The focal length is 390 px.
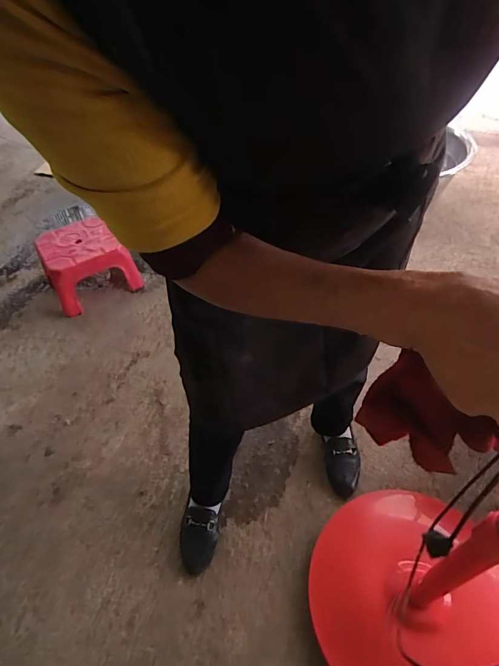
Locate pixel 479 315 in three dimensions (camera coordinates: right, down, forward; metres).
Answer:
(0.134, -0.010, 0.227)

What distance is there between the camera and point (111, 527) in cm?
92.9

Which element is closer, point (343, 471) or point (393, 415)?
point (393, 415)

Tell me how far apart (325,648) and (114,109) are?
91.1 cm

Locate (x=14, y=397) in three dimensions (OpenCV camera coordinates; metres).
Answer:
(-0.715, 0.197, 1.193)

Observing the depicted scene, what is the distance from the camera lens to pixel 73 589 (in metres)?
0.85

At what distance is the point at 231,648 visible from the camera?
0.77m

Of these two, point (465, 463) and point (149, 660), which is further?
point (465, 463)

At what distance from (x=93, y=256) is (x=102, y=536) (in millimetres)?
896

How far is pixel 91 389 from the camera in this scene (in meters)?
1.21

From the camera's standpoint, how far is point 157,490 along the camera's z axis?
0.99 m

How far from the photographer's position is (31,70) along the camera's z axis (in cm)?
17.8

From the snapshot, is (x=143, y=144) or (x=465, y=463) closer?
(x=143, y=144)

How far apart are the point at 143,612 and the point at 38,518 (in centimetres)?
34.9

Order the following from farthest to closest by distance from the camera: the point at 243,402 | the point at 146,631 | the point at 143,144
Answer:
the point at 146,631, the point at 243,402, the point at 143,144

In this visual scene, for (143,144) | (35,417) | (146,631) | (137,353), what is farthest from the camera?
(137,353)

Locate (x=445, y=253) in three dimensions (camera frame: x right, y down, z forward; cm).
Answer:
(75.7, -30.8, 151.3)

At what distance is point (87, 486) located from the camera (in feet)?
3.29

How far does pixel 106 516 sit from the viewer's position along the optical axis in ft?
3.10

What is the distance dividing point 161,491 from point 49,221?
55.74 inches

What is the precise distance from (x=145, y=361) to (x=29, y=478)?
44.7cm

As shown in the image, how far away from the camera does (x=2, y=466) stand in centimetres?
104.3

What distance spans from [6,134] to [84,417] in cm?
209.0
